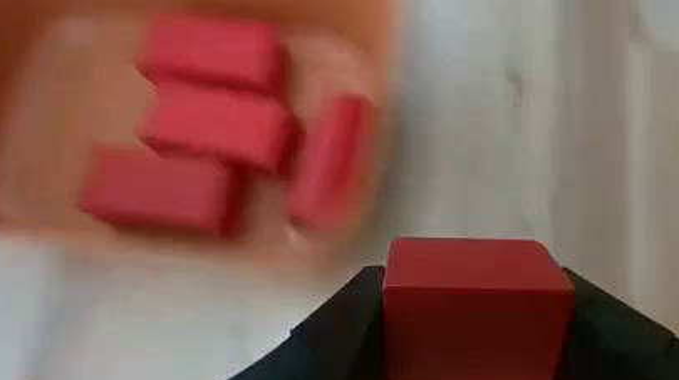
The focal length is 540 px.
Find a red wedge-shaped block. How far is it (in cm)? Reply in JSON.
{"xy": [207, 121], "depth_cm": 22.9}
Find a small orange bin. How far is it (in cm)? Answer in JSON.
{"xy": [24, 91], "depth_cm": 26.3}
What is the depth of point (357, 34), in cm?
26.1
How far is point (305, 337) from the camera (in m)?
0.074
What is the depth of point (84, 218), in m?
0.245
